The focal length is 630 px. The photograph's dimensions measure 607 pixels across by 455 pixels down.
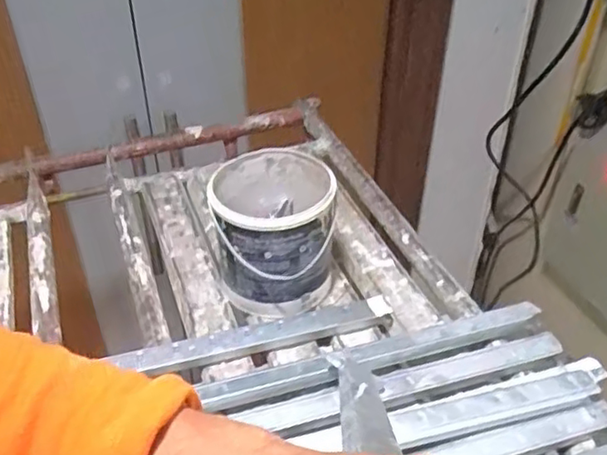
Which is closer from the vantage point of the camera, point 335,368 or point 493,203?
point 335,368

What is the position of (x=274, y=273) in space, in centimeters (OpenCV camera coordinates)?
(-4.2, 6.6, 90.9)

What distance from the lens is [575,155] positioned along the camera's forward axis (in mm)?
2054

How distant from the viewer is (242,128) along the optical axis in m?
1.45

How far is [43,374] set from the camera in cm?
30.0

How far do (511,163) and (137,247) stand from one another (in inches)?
67.65

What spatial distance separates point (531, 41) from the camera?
2.06m

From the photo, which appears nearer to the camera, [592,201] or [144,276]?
[144,276]

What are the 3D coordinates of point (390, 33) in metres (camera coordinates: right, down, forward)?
(0.267, -0.597, 1.956)

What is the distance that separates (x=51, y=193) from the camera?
140.4 cm

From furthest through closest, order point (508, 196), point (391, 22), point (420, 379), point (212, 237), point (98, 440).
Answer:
point (508, 196)
point (391, 22)
point (212, 237)
point (420, 379)
point (98, 440)

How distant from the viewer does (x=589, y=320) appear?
6.894ft

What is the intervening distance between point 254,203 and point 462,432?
473mm

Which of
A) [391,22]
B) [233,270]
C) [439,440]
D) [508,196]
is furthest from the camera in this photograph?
[508,196]

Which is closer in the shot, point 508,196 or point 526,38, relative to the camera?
point 526,38

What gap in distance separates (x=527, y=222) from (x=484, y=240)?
20.6cm

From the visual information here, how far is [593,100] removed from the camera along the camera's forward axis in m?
1.90

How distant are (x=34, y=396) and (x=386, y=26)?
1.84 m

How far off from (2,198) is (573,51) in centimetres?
169.5

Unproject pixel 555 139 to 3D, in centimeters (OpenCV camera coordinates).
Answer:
(86.4, -30.3, 220.7)

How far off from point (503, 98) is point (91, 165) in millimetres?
1500

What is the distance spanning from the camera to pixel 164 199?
1.20 meters

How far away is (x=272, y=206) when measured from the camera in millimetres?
1036
